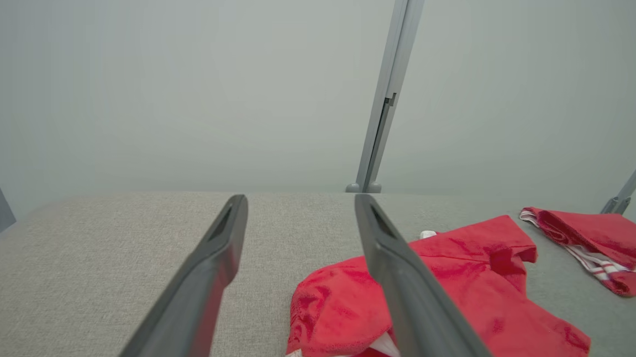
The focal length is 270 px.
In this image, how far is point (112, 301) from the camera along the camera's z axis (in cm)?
23.8

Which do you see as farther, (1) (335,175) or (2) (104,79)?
(1) (335,175)

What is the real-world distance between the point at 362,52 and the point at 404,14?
0.123 m

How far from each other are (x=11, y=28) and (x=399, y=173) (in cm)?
95.9

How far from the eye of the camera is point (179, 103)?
60.7cm

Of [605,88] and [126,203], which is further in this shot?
[605,88]

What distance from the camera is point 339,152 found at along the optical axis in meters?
0.745

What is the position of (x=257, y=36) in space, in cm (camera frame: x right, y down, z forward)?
(-13.1, -30.6, 57.9)

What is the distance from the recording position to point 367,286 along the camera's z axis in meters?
0.266

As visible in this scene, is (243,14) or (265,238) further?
(243,14)

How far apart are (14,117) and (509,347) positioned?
935 mm

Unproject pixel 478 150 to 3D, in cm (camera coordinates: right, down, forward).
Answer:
(48.1, -8.4, 82.3)

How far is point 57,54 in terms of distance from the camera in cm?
51.3

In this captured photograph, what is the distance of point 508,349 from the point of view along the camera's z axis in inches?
8.11

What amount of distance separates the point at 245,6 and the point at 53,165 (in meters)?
0.592

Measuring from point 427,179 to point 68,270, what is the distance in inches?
33.22

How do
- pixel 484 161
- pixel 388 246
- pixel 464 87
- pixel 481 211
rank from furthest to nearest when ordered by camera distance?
pixel 484 161, pixel 464 87, pixel 481 211, pixel 388 246

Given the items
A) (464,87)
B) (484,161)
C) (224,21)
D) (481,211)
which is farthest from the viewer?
(484,161)

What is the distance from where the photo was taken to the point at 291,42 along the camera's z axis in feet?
1.959

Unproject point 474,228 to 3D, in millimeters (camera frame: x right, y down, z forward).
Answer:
(179, 58, 314)

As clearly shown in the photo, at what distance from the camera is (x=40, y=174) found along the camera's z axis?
614mm

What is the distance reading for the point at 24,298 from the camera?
231mm

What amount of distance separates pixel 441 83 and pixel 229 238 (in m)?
0.766
